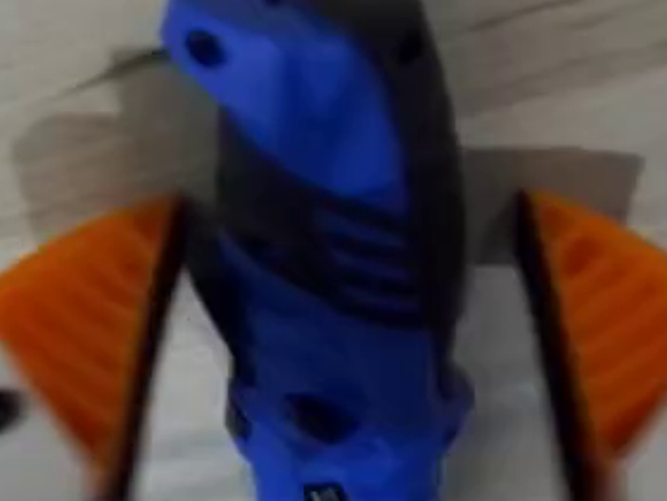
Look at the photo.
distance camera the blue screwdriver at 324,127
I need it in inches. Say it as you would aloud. seven inches
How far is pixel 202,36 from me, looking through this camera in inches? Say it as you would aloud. seven inches
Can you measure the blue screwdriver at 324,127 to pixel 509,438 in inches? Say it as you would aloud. five inches
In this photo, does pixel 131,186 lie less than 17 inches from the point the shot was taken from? yes
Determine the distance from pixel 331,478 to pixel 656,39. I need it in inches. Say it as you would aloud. five inches
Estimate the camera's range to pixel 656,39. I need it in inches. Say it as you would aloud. seven inches
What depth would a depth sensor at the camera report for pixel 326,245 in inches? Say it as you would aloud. six inches
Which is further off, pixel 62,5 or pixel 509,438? pixel 509,438
